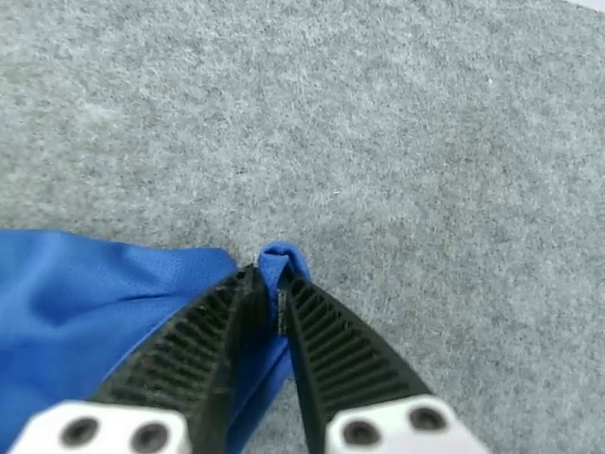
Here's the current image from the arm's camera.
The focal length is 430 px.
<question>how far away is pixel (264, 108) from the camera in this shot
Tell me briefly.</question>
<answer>Somewhere near 7.0 inches.</answer>
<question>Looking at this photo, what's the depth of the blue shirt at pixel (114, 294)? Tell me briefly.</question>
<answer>I'd say 5.4 inches.</answer>
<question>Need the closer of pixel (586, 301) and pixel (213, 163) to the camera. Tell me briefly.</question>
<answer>Pixel (213, 163) is closest.</answer>
